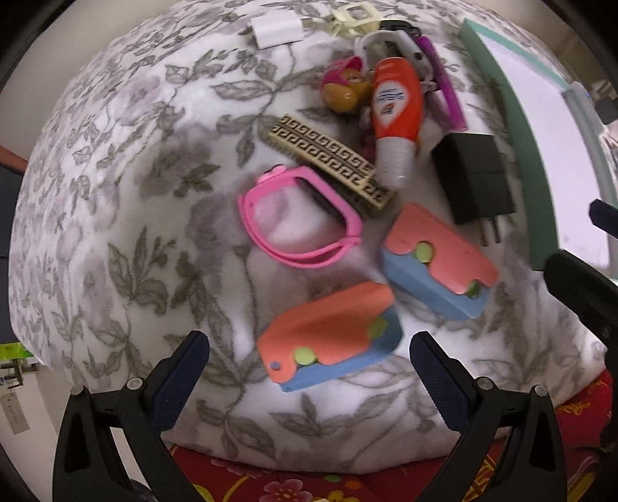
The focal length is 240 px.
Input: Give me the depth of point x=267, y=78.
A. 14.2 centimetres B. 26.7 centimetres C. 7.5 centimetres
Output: A
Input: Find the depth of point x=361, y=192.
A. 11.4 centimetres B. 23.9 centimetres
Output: A
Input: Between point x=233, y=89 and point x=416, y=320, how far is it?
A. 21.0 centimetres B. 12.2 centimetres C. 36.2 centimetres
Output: A
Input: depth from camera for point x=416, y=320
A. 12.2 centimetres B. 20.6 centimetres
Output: A
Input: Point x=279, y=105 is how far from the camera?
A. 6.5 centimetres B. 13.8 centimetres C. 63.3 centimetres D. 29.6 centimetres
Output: B
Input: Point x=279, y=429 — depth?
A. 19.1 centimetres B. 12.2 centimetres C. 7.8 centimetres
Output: B
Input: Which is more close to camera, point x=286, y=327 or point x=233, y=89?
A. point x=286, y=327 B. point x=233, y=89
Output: A
